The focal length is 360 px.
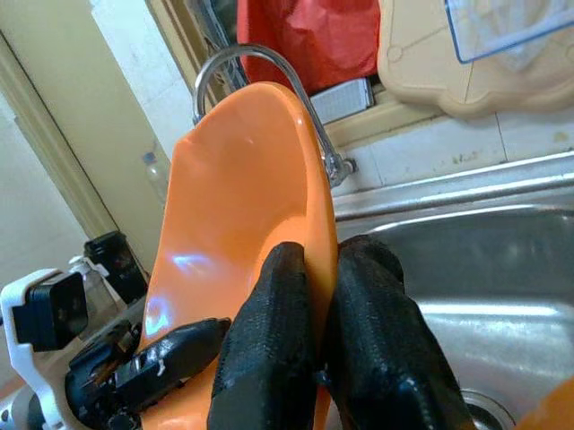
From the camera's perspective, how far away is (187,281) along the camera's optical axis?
241 millimetres

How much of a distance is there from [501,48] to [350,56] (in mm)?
235

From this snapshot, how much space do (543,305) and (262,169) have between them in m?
0.44

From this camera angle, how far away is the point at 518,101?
432mm

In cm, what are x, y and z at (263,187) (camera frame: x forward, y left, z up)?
(19.2, 1.2, 1.2)

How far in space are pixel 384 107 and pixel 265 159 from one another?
0.44m

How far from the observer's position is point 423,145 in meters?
0.54

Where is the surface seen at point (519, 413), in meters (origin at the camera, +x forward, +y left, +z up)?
(0.380, -0.247, -0.214)

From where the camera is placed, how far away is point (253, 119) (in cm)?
16.0

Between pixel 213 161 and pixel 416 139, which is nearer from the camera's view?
pixel 213 161

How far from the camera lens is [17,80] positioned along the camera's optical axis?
43.12 inches

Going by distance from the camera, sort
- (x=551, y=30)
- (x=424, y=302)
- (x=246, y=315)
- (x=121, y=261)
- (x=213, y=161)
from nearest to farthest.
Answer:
(x=246, y=315), (x=213, y=161), (x=551, y=30), (x=424, y=302), (x=121, y=261)

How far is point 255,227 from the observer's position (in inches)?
8.38

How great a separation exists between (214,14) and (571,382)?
0.74m

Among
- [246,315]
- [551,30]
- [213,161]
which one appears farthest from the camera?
[551,30]

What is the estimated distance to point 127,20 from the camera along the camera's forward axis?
71.5 cm

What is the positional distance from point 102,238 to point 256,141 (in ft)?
2.00

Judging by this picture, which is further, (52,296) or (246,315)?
(52,296)

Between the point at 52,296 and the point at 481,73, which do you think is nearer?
the point at 52,296

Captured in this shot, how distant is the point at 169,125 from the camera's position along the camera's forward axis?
0.79 metres

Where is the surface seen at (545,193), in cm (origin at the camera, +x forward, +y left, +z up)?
(41.3, -29.9, 2.0)

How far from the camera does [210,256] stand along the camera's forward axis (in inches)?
9.28

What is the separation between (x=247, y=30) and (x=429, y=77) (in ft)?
0.95
